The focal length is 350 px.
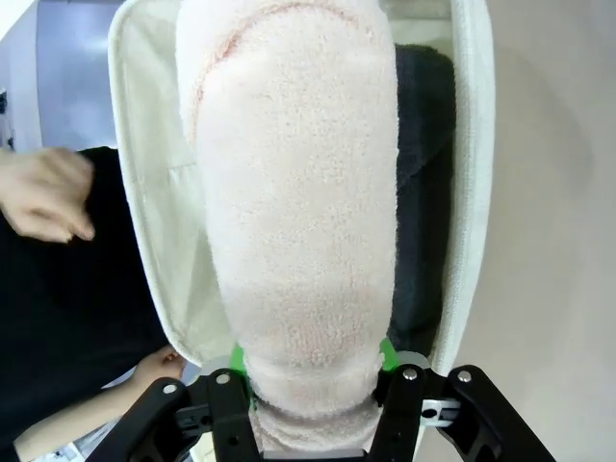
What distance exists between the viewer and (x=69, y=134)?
1.793 meters

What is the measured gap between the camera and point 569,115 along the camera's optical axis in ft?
0.594

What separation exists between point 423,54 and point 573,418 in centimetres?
35.3

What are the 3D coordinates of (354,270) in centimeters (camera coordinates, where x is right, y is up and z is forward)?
(1.3, -0.9, 9.0)

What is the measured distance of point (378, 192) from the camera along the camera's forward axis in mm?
89

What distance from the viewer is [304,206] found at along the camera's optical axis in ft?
0.273

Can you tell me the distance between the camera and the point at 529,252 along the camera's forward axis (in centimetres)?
22.6

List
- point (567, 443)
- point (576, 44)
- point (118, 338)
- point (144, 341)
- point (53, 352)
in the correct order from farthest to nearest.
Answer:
point (144, 341) → point (118, 338) → point (53, 352) → point (567, 443) → point (576, 44)

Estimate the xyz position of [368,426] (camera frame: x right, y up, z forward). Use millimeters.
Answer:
(22, -69, 113)

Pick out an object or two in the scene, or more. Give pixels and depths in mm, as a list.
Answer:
- pale pink towel (294,221): 84 mm
- dark grey towel (423,183): 175 mm

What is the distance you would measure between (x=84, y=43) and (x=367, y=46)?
7.022 feet

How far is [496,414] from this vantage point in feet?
0.259

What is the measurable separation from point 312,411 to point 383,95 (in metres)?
0.097

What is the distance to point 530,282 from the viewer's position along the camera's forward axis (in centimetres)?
23.2

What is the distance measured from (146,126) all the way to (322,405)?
8.37 inches

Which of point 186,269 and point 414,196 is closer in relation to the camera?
point 414,196

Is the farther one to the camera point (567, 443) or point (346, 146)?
point (567, 443)

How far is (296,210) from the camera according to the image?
0.083 m
